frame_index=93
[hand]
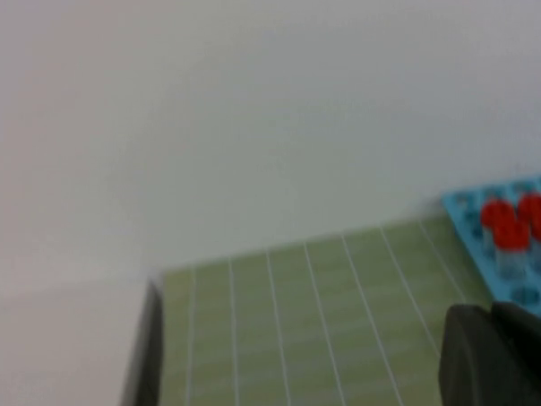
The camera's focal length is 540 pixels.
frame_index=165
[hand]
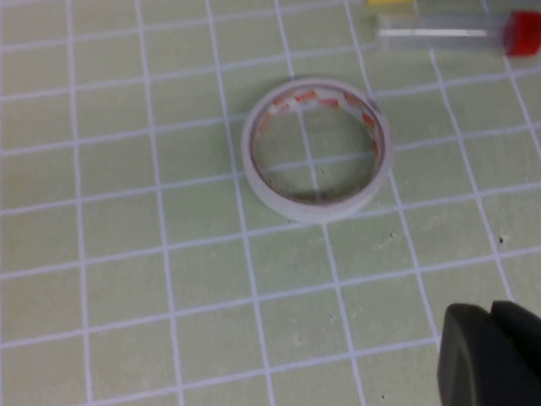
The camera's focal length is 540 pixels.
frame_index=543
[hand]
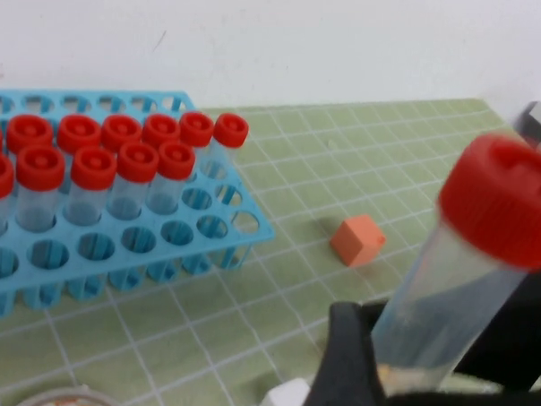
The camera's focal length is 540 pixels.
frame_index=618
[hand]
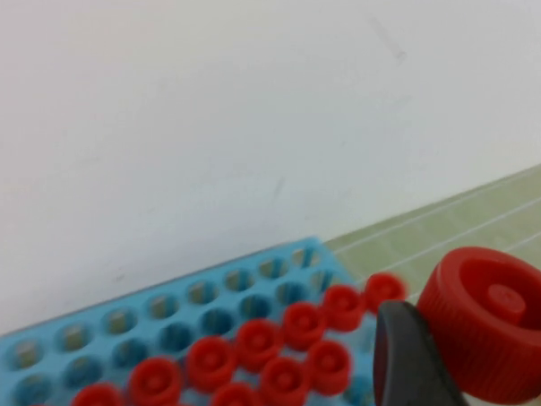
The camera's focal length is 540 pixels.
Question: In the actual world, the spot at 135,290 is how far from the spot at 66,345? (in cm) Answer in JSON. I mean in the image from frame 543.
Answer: {"estimate_cm": 6.6}

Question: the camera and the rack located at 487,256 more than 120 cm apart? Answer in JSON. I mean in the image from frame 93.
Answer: {"estimate": false}

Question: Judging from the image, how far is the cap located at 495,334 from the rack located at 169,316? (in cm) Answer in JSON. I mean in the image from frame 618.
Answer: {"estimate_cm": 29.6}

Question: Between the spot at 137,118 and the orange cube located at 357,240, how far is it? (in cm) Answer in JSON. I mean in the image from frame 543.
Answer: {"estimate_cm": 22.6}

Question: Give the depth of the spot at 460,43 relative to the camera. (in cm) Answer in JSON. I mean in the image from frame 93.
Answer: {"estimate_cm": 57.8}

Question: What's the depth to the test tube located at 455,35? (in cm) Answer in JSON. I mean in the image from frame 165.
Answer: {"estimate_cm": 42.9}

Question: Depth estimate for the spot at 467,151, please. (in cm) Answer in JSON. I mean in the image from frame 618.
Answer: {"estimate_cm": 54.8}

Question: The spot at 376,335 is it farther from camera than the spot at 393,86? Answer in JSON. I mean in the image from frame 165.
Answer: {"estimate": false}

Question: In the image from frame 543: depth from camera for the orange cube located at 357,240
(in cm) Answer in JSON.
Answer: {"estimate_cm": 50.6}

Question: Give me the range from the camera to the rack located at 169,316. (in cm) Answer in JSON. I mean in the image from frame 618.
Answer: {"estimate_cm": 37.1}

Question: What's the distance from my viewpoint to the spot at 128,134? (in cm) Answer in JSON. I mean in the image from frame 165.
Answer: {"estimate_cm": 39.0}

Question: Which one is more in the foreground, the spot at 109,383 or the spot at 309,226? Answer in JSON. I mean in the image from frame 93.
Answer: {"estimate": "spot at 109,383"}

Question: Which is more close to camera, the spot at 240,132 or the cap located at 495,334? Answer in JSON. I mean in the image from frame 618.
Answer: {"estimate": "cap located at 495,334"}

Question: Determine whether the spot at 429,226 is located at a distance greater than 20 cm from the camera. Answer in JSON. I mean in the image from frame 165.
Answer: {"estimate": true}

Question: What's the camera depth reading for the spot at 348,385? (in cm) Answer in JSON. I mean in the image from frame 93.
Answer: {"estimate_cm": 54.4}

